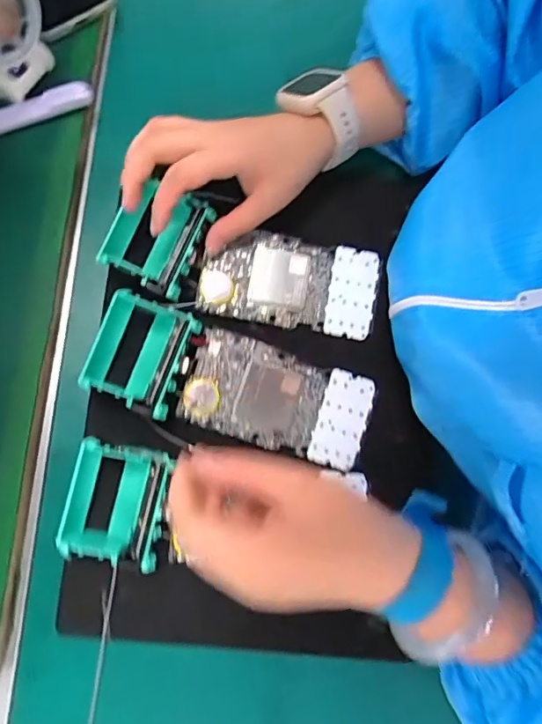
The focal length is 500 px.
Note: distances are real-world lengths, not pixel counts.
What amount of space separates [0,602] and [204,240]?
11.15 inches

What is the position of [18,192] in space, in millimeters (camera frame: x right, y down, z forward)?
(-196, -132, 392)

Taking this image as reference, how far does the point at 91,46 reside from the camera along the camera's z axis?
1.378 ft

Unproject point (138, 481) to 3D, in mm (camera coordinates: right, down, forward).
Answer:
(-87, 79, 332)

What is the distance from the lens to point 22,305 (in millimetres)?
380

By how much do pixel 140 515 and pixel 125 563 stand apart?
0.030 m

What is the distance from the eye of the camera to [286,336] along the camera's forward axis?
0.370m

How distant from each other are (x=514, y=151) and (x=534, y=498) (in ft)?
0.684

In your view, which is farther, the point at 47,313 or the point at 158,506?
the point at 47,313

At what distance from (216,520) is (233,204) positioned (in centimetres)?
22.1

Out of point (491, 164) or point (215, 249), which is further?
point (215, 249)

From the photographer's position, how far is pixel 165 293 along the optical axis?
1.143ft

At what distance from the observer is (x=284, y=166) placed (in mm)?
344

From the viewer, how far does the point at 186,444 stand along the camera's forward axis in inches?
13.94

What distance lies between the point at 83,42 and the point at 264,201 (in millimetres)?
223

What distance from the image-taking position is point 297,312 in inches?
14.65

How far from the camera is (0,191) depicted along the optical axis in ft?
1.277

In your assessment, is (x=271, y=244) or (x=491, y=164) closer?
(x=491, y=164)

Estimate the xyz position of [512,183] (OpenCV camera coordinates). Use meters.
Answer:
(0.146, -0.108, 0.304)

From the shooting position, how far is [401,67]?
340 mm

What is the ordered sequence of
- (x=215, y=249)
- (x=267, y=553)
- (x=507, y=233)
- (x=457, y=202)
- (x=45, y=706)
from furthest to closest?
(x=45, y=706) > (x=215, y=249) > (x=457, y=202) > (x=507, y=233) > (x=267, y=553)

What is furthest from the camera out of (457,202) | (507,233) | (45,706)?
(45,706)

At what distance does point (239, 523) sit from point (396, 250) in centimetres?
22.0
